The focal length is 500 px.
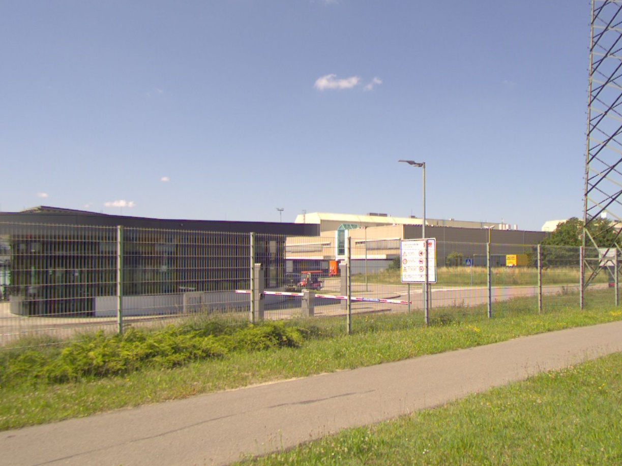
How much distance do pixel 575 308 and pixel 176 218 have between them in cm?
1744

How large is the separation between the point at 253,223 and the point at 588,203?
20750 millimetres

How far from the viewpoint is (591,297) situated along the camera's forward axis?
19946mm

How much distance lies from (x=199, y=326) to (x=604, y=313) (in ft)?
39.7

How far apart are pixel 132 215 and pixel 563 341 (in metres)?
19.0

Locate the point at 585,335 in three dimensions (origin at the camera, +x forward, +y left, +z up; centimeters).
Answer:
(1017, -566, -203)

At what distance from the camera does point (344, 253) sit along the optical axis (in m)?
10.8

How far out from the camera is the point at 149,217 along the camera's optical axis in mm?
23437

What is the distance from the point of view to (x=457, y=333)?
32.7ft

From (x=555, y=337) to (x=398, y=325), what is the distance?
10.9 feet

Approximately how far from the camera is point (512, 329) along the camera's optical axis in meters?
10.9

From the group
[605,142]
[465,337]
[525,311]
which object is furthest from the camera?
[605,142]

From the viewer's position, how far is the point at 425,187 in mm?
19072

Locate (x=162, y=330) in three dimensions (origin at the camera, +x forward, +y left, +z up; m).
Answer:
(8.06, 2.36, -1.49)

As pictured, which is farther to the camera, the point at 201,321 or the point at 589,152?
the point at 589,152

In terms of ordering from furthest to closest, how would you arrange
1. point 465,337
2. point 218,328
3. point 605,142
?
point 605,142
point 465,337
point 218,328

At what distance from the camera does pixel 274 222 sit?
29174mm

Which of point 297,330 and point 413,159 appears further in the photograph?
point 413,159

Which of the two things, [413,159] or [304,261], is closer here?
[304,261]

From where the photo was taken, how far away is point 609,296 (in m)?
19.0

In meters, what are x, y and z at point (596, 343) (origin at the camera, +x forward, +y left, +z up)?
(8.99, -5.20, -1.95)

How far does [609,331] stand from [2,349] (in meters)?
11.2

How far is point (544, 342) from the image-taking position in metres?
9.33
